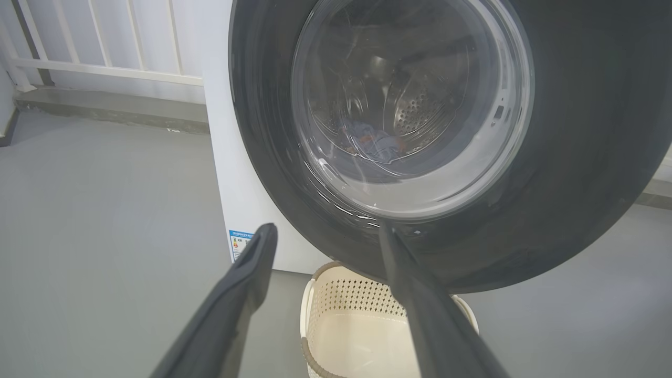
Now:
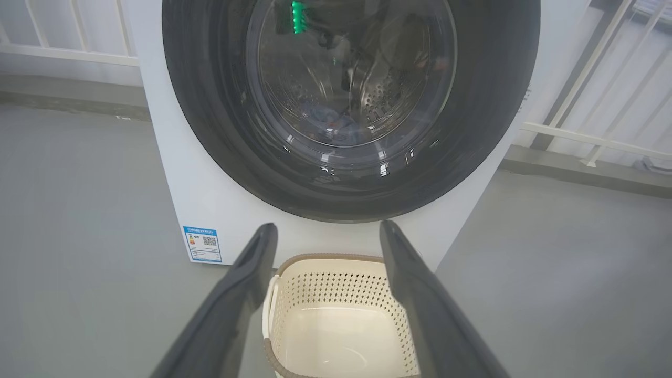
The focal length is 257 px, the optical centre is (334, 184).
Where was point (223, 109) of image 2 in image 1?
[272, 125]
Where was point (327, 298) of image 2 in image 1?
[358, 306]
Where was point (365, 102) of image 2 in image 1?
[399, 117]
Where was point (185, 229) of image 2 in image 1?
[230, 232]
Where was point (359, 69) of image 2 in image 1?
[394, 86]
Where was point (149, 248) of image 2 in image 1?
[195, 249]
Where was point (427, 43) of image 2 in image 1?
[461, 63]
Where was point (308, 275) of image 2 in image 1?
[341, 282]
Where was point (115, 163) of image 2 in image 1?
[165, 170]
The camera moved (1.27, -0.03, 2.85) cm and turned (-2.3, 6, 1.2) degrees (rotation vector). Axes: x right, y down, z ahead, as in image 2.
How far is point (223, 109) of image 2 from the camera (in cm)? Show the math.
Same point in image 1: (272, 125)
Lens distortion: small
With the camera's turn undone = (272, 125) rotated by (2.3, -6, -1.2) degrees = (240, 114)
Shift in x = 240 - 223 = 17 px
Pixels from centre = 240 - 334 = -94 px
Depth = (focal length * move right - pixels from centre * move ahead) / shift = (257 * 1.27 - (-94) * 2.85) / 17 = (326.39 - (-267.9)) / 17 = 594.29 / 17 = 35.0 cm
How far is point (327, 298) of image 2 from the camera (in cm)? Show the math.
Same point in image 1: (358, 306)
Lens distortion: small
With the camera's turn undone = (358, 306) rotated by (2.3, -6, -1.2) degrees = (333, 293)
Shift in x = 333 - 327 = 6 px, too small to triangulate
Depth ~ 53.4 cm
